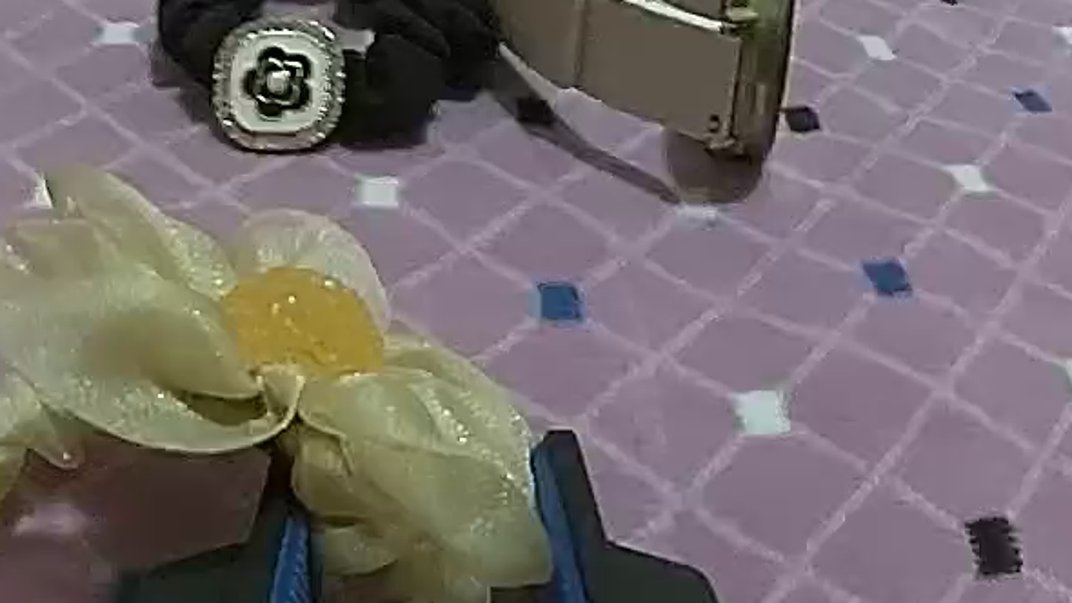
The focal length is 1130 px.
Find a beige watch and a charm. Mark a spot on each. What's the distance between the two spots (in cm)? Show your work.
Beige watch: at (660, 9), depth ≈ 17.7 cm
Charm: at (277, 77), depth ≈ 19.0 cm
Difference across the image ≈ 6.4 cm
Depth difference = 19.0 - 17.7 = 1.3 cm
Straight-line distance = sqrt(difference across the image^2 + depth difference^2) = sqrt(6.4^2 + 1.3^2) = 6.5 cm
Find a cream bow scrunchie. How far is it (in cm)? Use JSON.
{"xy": [115, 313], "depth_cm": 10.4}
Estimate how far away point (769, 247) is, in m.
0.174
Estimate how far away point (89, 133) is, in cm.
19.5
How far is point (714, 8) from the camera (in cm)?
21.3
